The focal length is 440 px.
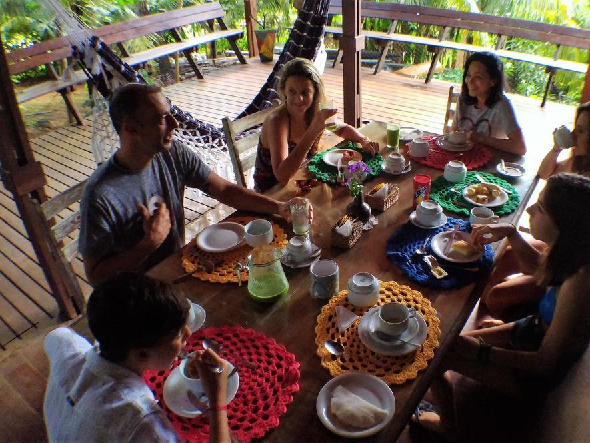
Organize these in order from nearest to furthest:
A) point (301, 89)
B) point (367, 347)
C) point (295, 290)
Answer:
point (367, 347)
point (295, 290)
point (301, 89)

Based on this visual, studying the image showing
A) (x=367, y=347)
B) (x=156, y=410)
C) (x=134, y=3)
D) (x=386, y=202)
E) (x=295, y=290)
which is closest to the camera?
(x=156, y=410)

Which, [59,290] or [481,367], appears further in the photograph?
[59,290]

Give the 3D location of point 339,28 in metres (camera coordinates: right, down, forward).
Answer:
(0.61, -2.64, 6.03)

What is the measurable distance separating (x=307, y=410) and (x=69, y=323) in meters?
1.84

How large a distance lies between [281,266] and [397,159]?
93 cm

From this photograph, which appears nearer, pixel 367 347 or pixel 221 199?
pixel 367 347

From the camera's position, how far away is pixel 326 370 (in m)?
1.06

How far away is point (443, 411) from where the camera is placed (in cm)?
142

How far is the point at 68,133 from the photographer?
488 cm

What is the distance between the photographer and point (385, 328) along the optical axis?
111cm

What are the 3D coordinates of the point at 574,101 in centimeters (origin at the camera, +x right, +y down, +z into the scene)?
(384, -165, 596)

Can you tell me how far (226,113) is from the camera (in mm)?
4844

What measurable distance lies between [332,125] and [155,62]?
5.74 meters

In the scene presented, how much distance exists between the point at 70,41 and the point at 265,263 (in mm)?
2484

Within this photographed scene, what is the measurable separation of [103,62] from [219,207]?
123 cm

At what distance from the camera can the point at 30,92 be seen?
439cm

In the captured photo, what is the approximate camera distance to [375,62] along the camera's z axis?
6228mm

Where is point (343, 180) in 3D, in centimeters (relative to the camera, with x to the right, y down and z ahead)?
(21, -18, 189)

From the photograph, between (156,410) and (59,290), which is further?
(59,290)

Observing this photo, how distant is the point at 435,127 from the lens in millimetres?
4011

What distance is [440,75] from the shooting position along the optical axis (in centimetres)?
640

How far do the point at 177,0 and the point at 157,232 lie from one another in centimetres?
690
